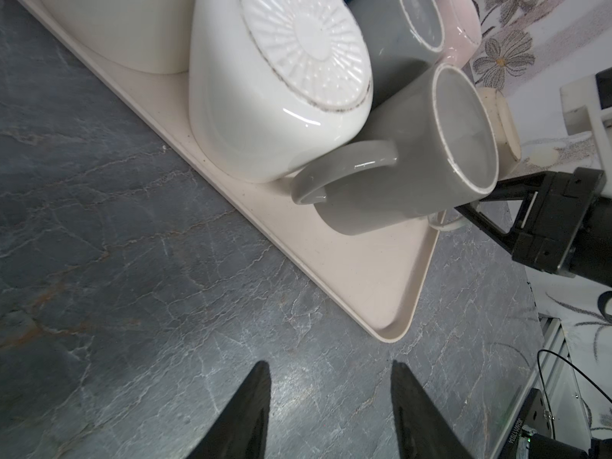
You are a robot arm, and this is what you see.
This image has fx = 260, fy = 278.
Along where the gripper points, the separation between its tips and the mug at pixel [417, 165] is 69 mm.
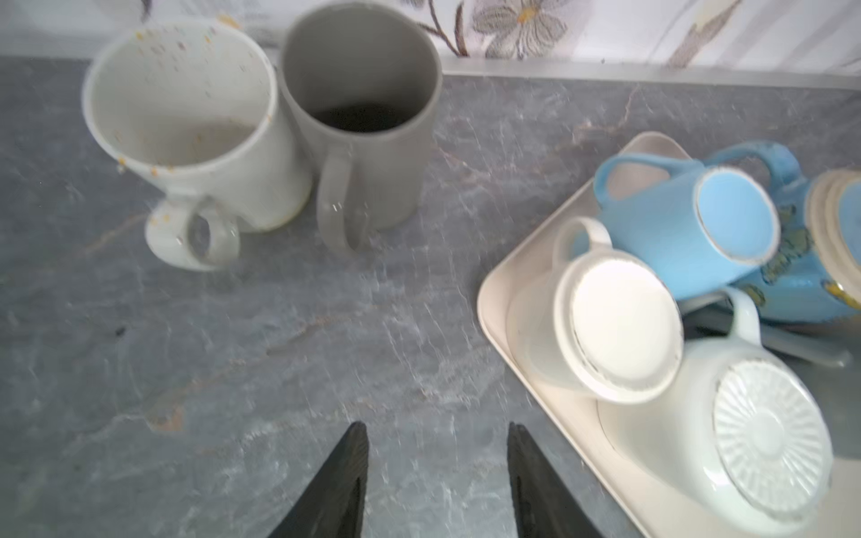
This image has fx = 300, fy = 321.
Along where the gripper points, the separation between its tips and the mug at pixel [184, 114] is 158 mm.
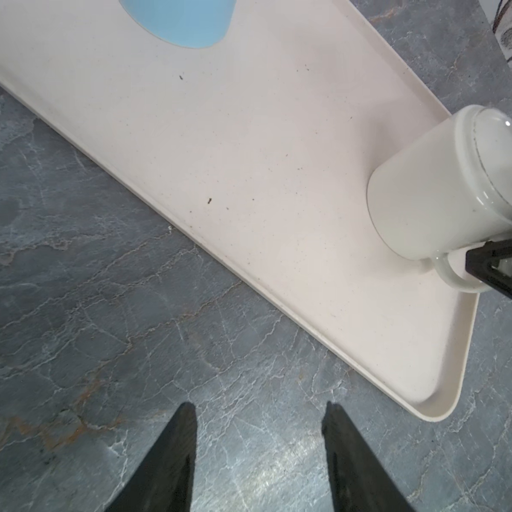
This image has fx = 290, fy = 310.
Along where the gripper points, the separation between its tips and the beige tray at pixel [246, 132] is 155 mm.
